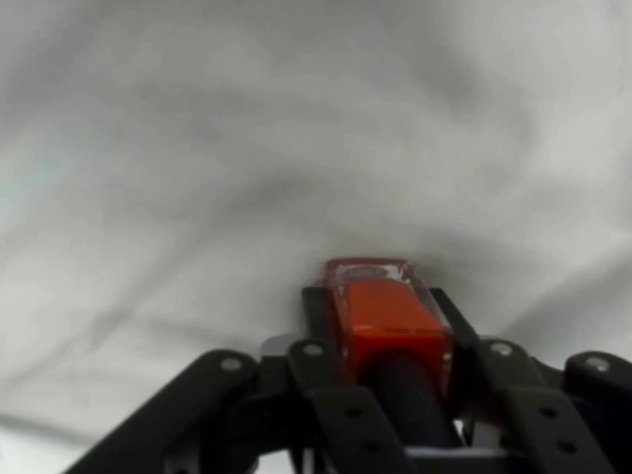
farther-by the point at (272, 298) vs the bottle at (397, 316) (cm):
3.0
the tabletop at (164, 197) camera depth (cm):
15.9
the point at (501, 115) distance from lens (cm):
15.8
